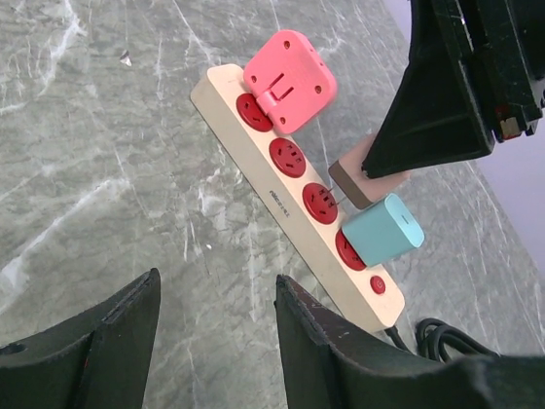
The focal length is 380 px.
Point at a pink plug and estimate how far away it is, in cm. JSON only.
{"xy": [291, 80], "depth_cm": 28.3}
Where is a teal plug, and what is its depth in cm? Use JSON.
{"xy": [381, 229], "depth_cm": 27.6}
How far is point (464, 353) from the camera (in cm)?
37.5
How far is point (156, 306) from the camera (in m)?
0.144
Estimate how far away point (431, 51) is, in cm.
20.0
